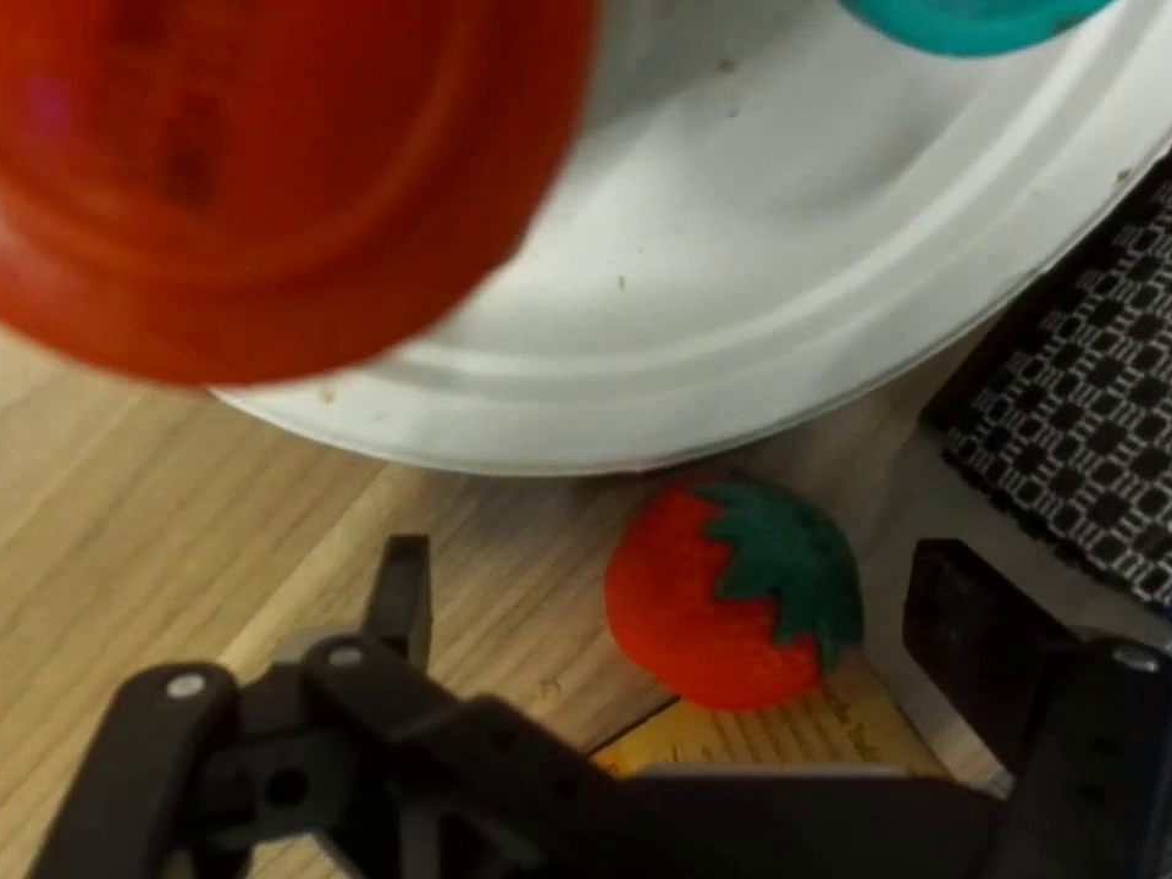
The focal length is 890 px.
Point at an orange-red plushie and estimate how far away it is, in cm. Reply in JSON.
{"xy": [735, 602], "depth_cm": 15.2}
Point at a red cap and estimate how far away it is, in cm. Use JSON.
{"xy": [214, 184], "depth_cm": 4.8}
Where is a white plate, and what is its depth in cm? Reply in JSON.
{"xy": [827, 184], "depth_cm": 15.5}
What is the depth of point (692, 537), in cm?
15.7
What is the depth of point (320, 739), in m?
0.111
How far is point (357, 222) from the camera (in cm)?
5.0
